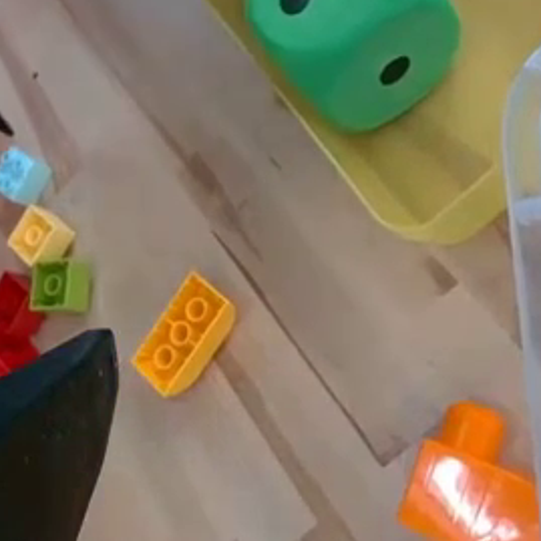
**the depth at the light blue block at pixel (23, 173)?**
~18 inches.

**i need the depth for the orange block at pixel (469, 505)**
~11 inches.

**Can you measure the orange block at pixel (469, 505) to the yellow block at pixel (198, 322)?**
~7 inches.

